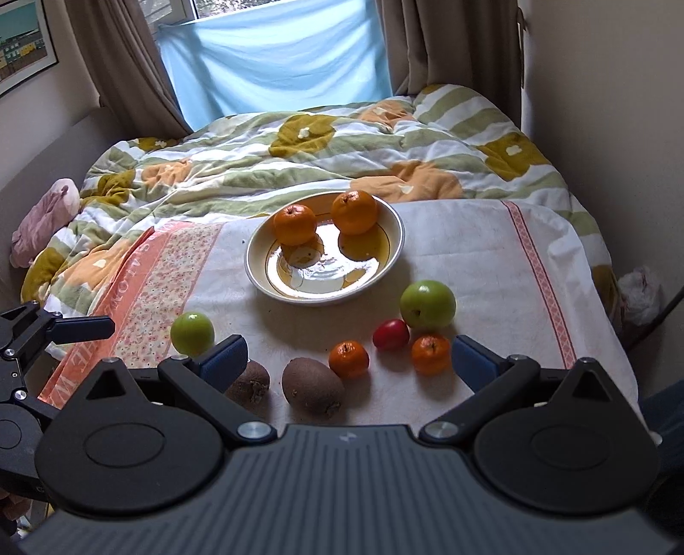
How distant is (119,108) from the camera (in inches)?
50.66

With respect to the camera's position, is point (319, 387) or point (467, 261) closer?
point (319, 387)

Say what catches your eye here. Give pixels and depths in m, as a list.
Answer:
- towel (478, 264): 0.364 m
- duck plate (396, 247): 0.362 m

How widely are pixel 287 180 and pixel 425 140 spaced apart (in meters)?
0.427

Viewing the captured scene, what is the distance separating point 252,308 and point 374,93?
1417mm

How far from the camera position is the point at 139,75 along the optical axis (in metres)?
1.159

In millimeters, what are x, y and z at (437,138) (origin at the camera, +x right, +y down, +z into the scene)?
(273, -371, 875)

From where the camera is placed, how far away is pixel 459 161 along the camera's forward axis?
31.35 inches

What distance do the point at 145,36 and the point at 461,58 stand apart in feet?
4.975

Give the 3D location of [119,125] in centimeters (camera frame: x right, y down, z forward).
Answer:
(-127.3, -77.4, 133.9)

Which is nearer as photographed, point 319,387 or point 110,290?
point 319,387

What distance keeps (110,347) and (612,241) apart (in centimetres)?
121.9

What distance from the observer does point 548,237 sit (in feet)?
1.189

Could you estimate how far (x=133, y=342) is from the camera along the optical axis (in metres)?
0.360

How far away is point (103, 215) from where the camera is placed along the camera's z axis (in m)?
0.926

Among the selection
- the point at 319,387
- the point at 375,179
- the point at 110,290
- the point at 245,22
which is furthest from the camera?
the point at 245,22

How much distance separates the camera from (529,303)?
311 mm

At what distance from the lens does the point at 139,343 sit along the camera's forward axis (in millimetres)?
358
